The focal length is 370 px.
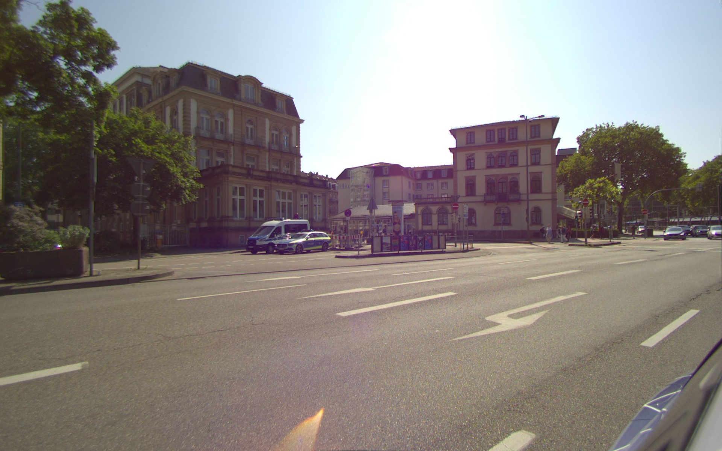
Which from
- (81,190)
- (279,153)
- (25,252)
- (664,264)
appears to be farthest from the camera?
(279,153)

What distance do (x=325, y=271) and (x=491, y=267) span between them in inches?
228

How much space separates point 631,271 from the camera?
11.1 m

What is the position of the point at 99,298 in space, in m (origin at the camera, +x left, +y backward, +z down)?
(5.43, -7.91, 1.57)

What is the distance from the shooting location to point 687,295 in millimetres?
7459

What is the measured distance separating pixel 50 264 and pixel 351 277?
8.45 meters

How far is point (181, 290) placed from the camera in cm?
883

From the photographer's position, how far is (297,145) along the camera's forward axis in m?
48.4

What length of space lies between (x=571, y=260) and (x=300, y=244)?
1649cm

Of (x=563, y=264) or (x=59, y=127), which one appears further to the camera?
(x=563, y=264)

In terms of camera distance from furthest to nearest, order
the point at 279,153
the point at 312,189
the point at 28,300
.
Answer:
the point at 279,153 → the point at 312,189 → the point at 28,300

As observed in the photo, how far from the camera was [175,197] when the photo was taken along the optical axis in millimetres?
27802

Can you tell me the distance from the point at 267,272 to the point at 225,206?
21894mm

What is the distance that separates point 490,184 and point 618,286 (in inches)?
1873

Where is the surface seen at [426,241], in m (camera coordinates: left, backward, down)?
(-4.38, -23.28, 1.25)

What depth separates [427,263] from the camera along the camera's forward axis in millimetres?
15248

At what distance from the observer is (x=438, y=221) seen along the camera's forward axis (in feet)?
188

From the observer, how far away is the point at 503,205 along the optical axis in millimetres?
52685

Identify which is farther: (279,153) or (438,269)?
(279,153)

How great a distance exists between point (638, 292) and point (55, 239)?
1547 centimetres

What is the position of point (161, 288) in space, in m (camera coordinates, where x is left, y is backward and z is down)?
(4.75, -9.12, 1.59)

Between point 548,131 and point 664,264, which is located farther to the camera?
point 548,131

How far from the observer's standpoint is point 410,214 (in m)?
62.5
